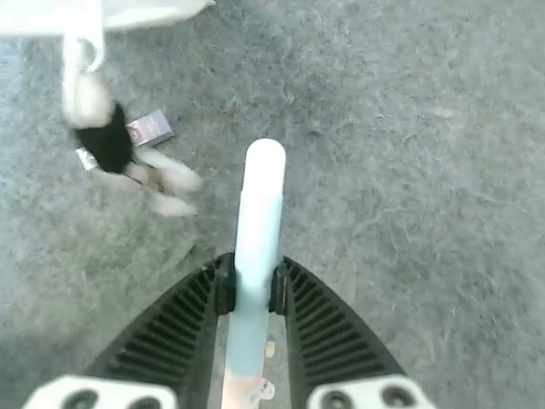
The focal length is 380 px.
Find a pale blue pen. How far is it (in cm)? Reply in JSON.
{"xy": [257, 205], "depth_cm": 12.4}
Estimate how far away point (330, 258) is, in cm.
27.7
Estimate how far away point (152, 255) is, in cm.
26.6
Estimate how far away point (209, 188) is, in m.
0.275
